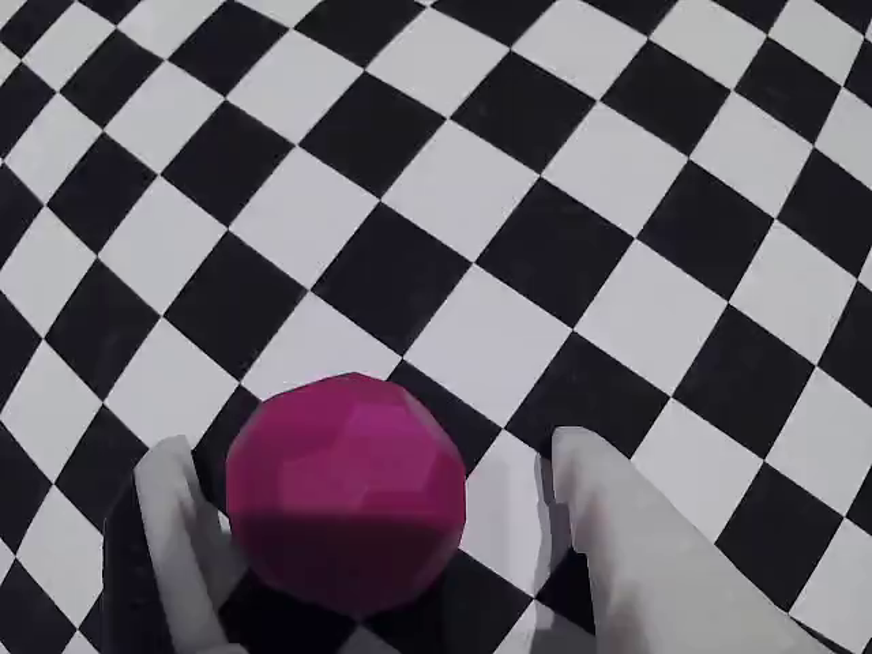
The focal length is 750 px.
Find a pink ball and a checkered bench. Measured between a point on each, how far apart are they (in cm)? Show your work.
Pink ball: pixel (345, 493), depth ≈ 8.6 cm
Checkered bench: pixel (450, 177), depth ≈ 13.1 cm
Offset in the image plane ≈ 4.7 cm
Depth offset = 13.1 − 8.6 = 4.5 cm
Straight-line distance = √(offset in the image plane² + depth offset²) = √(4.7² + 4.5²) = 6.5 cm
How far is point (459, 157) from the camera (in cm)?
13.2
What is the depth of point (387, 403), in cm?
9.5
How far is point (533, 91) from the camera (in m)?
0.136
